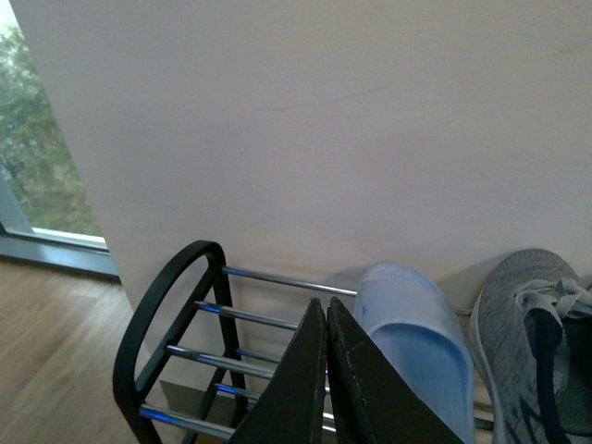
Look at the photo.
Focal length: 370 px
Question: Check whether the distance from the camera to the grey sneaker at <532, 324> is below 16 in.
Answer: yes

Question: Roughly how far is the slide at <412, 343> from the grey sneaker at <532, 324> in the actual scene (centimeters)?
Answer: 11.4

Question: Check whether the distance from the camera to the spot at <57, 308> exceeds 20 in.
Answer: yes

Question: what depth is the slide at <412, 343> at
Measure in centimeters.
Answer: 33.1

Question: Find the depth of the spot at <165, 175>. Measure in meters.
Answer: 0.428

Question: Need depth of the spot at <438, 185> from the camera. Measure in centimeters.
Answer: 35.8

